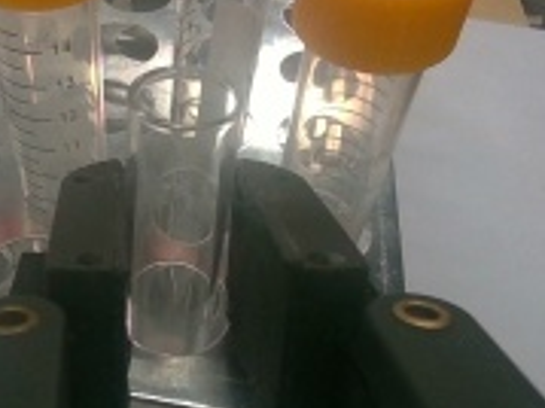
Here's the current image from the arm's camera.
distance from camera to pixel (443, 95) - 297 mm
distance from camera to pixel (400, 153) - 267 mm
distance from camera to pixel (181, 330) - 92 mm
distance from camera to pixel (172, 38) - 160 mm
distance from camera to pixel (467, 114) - 292 mm
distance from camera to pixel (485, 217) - 252 mm
